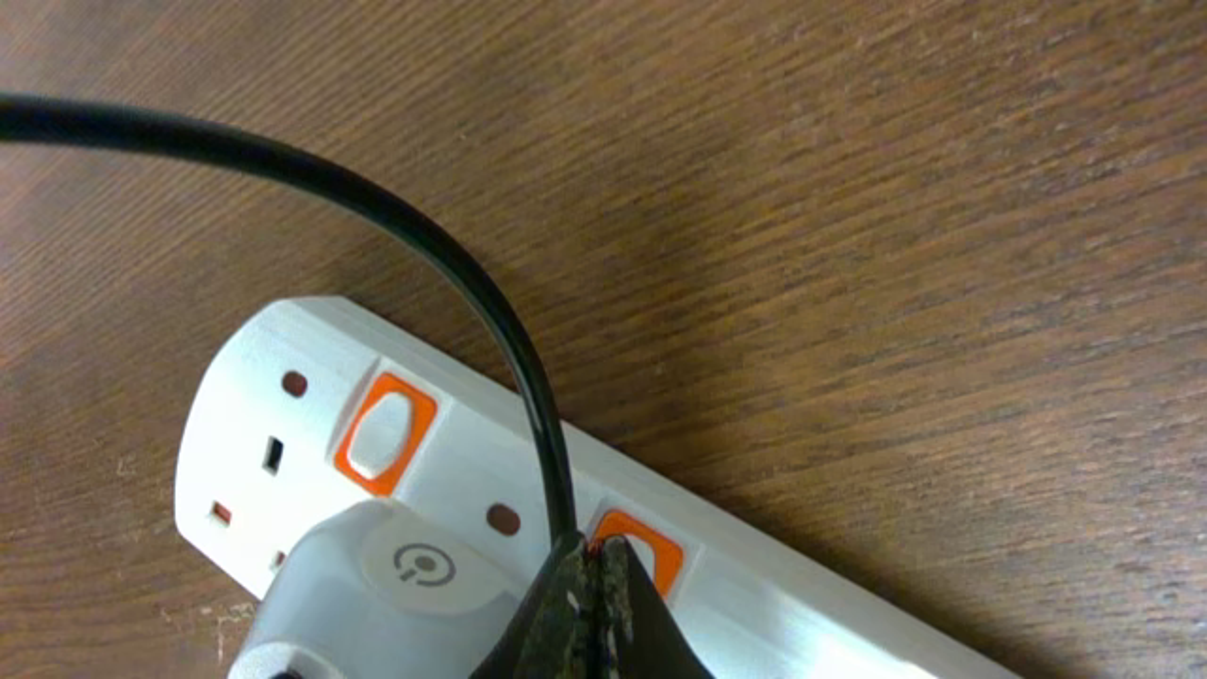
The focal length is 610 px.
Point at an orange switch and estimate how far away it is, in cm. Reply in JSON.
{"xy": [391, 423], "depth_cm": 12.1}
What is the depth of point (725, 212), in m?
0.116
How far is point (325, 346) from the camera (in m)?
0.128
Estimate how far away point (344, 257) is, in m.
0.152
